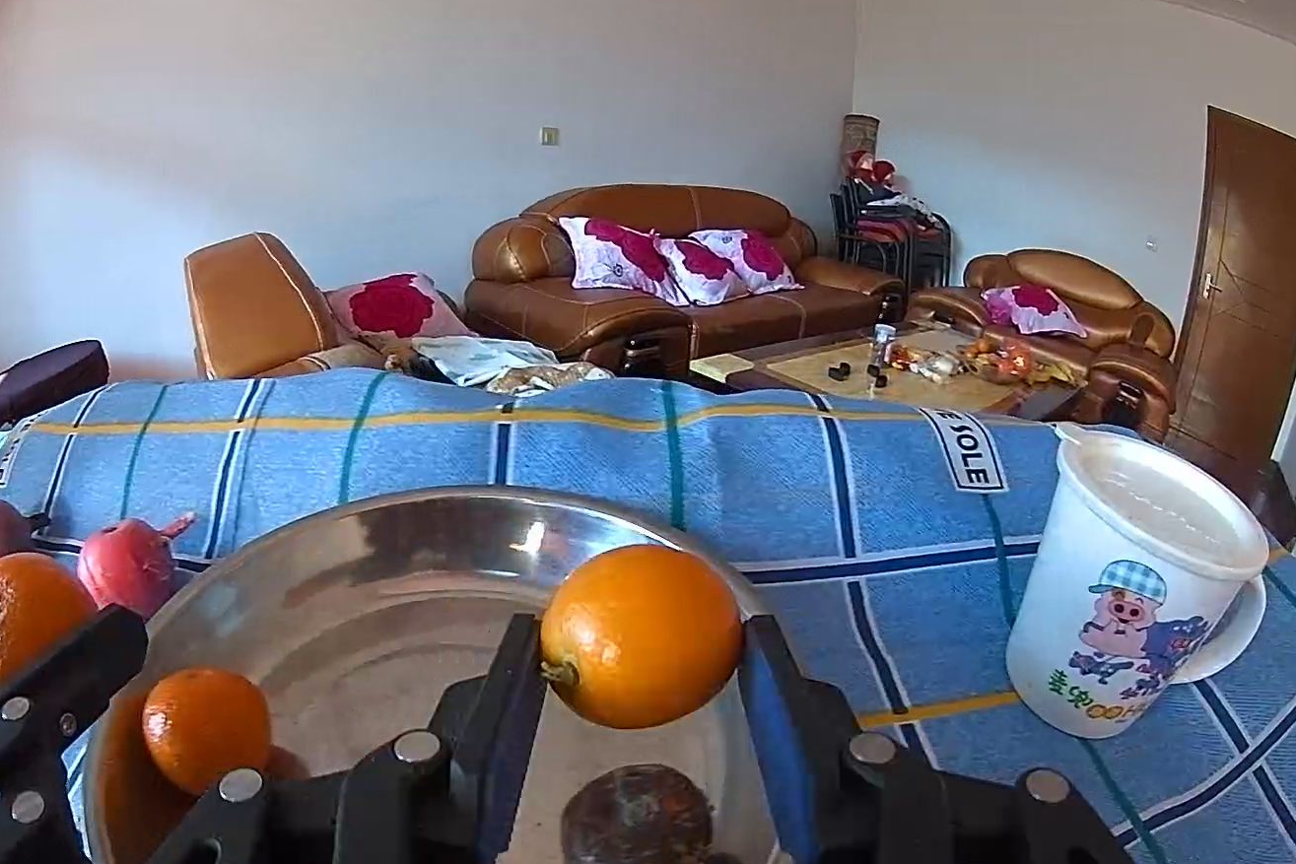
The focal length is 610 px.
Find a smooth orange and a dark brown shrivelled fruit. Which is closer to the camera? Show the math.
Smooth orange: at (644, 634), depth ≈ 10.1 cm
Dark brown shrivelled fruit: at (637, 836), depth ≈ 13.2 cm
Comparison: 10.1 < 13.2
Closer: smooth orange
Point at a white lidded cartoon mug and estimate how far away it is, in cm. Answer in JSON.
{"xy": [1134, 585], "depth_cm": 14.5}
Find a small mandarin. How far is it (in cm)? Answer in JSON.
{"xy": [207, 728], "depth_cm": 13.6}
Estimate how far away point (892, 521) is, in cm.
26.2
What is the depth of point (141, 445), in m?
0.267
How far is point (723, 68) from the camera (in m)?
2.915
